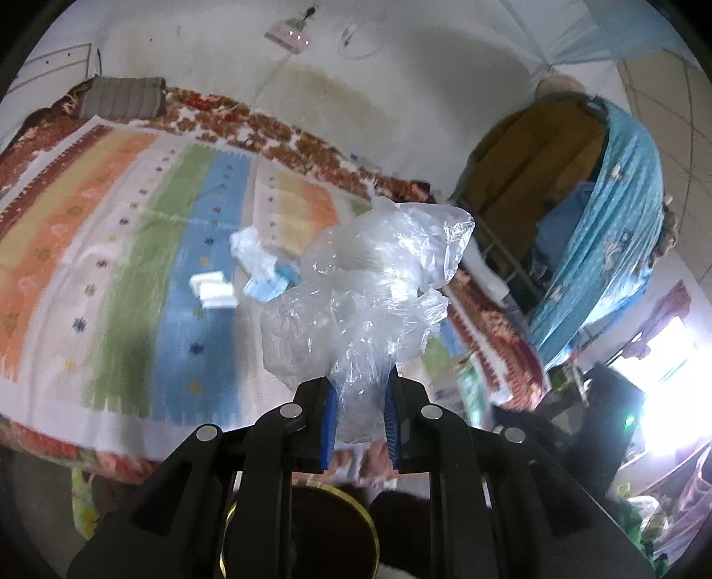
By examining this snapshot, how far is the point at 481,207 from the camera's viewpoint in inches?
51.98

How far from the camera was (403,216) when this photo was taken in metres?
0.118

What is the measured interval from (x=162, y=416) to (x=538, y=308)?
1206 millimetres

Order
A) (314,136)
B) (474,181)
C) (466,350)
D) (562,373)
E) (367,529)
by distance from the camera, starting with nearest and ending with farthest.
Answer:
1. (367,529)
2. (466,350)
3. (314,136)
4. (474,181)
5. (562,373)

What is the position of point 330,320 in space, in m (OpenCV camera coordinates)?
(-0.011, 0.010, 0.105)

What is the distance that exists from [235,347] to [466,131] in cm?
148.3

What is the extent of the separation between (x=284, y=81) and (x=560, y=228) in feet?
4.218

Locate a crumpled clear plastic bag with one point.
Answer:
[365, 285]

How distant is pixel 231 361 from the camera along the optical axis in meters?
0.342

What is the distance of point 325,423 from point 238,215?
0.601 metres

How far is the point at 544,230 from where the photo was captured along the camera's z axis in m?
0.895

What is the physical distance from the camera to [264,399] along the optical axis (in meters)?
0.333

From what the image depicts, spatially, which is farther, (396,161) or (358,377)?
(396,161)

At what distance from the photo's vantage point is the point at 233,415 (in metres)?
0.292

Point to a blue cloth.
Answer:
(613, 222)

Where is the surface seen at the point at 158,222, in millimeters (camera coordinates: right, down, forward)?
(-393, -141, 411)

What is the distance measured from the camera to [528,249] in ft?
3.447

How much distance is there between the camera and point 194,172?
0.570 meters

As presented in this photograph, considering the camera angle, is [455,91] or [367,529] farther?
[455,91]
